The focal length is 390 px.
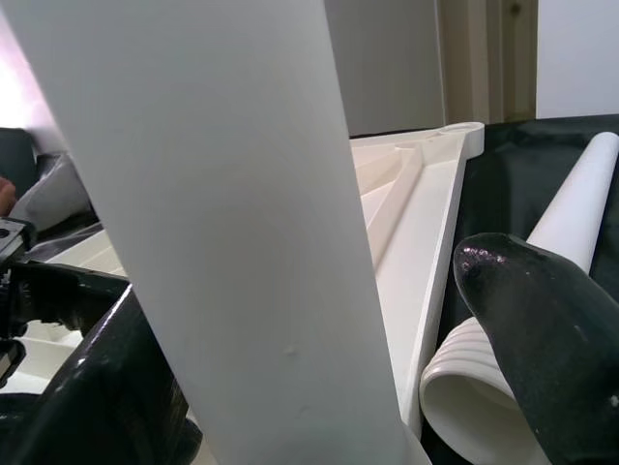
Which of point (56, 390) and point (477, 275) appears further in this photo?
point (477, 275)

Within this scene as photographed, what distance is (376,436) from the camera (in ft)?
0.234

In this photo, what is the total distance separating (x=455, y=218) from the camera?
0.330 m

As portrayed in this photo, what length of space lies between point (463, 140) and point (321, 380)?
18.86 inches

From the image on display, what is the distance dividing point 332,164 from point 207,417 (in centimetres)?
4.6

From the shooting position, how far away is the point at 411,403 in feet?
0.472

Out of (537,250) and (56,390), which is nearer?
(56,390)

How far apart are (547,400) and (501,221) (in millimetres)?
279

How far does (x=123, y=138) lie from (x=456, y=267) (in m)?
0.080

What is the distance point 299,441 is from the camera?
6.4cm

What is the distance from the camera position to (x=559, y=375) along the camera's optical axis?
0.062m

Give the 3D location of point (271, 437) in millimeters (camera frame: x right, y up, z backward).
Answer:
(-7, -35, -63)

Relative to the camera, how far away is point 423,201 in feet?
1.269

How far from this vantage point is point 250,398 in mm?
60

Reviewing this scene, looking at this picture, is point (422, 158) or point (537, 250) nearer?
point (537, 250)

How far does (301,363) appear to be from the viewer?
59mm

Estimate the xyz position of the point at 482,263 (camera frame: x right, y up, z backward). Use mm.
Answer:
(38, -8, -85)

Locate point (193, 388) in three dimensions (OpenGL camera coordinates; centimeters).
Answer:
(-1.9, -2.6, -6.1)

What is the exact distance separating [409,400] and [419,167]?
38.5 cm

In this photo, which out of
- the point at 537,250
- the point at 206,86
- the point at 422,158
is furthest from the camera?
the point at 422,158

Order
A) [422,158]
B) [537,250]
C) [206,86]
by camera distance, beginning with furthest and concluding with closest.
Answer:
[422,158], [537,250], [206,86]

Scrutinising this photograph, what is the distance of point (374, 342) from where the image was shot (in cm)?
6.6

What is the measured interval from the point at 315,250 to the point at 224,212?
0.014 m
